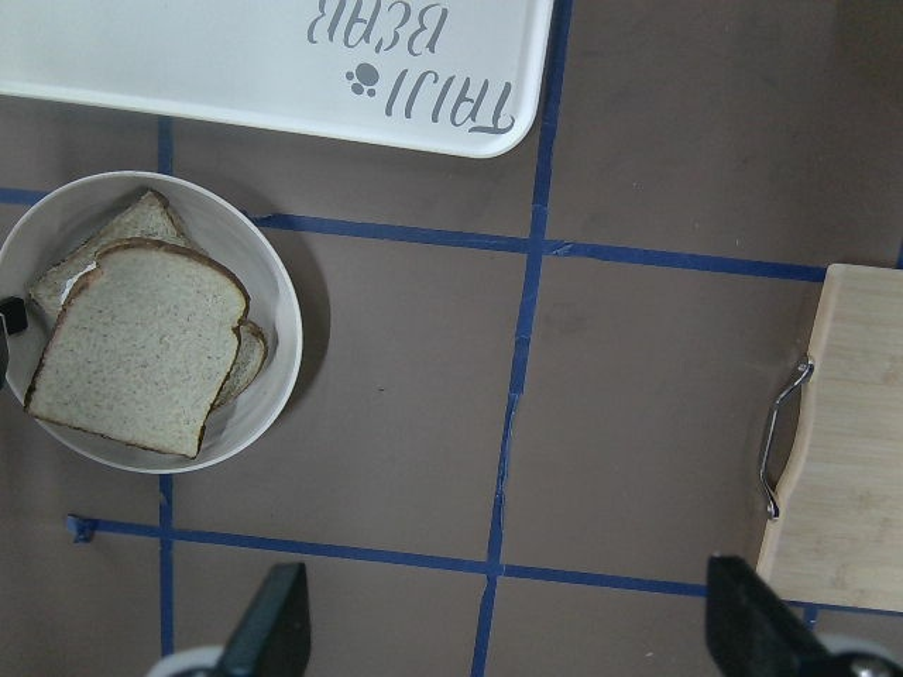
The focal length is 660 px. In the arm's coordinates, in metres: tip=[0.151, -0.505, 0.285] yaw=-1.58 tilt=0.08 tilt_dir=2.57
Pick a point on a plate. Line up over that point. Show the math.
Plate: at (71, 215)
Where the gripper would land: (490, 349)
Error right in the picture ≈ -0.260 m
Error up in the picture ≈ 0.094 m
Picture right, in the arm's axes = (cos(yaw), sin(yaw)) = (cos(-1.58), sin(-1.58)) = (-0.009, -1.000)
Picture up, in the arm's axes = (-sin(yaw), cos(yaw)) = (1.000, -0.009)
Move = error right * picture right + error up * picture up = -0.260 * (-0.009, -1.000) + 0.094 * (1.000, -0.009) = (0.096, 0.259) m
Target = tip + move = (0.151, -0.505) + (0.096, 0.259) = (0.247, -0.246) m
Length of the move = sqrt(0.096^2 + 0.259^2) = 0.276 m
Lined up to begin with (within 0.02 m)? 0.276 >= 0.02, so no
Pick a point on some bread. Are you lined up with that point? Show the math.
Bread: at (143, 346)
Where the gripper would land: (490, 349)
Error right in the picture ≈ -0.212 m
Error up in the picture ≈ 0.014 m
Picture right, in the arm's axes = (cos(yaw), sin(yaw)) = (cos(-1.58), sin(-1.58)) = (-0.009, -1.000)
Picture up, in the arm's axes = (-sin(yaw), cos(yaw)) = (1.000, -0.009)
Move = error right * picture right + error up * picture up = -0.212 * (-0.009, -1.000) + 0.014 * (1.000, -0.009) = (0.016, 0.212) m
Target = tip + move = (0.151, -0.505) + (0.016, 0.212) = (0.167, -0.293) m
Length of the move = sqrt(0.016^2 + 0.212^2) = 0.213 m
Lined up (within 0.02 m)? 0.213 >= 0.02, so no
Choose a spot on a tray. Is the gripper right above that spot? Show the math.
Tray: at (409, 74)
Where the gripper would land: (490, 349)
Error right in the picture ≈ -0.048 m
Error up in the picture ≈ 0.176 m
Picture right, in the arm's axes = (cos(yaw), sin(yaw)) = (cos(-1.58), sin(-1.58)) = (-0.009, -1.000)
Picture up, in the arm's axes = (-sin(yaw), cos(yaw)) = (1.000, -0.009)
Move = error right * picture right + error up * picture up = -0.048 * (-0.009, -1.000) + 0.176 * (1.000, -0.009) = (0.176, 0.046) m
Target = tip + move = (0.151, -0.505) + (0.176, 0.046) = (0.327, -0.459) m
Length of the move = sqrt(0.176^2 + 0.046^2) = 0.182 m
Lined up (within 0.02 m)? 0.182 >= 0.02, so no
